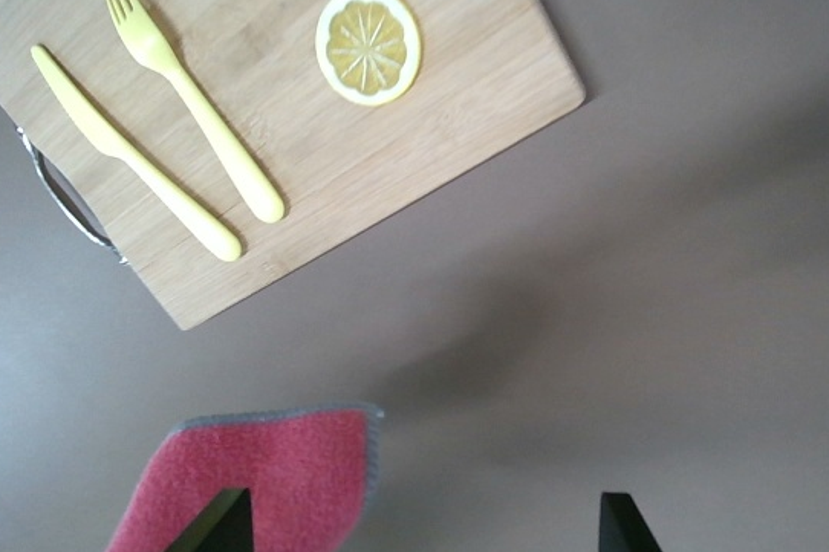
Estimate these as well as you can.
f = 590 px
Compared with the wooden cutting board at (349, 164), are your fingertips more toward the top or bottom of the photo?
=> bottom
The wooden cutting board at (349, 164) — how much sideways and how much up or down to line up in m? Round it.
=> 0.06 meters to the left, then 0.11 meters up
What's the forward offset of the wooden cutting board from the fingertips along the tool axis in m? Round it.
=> 0.20 meters
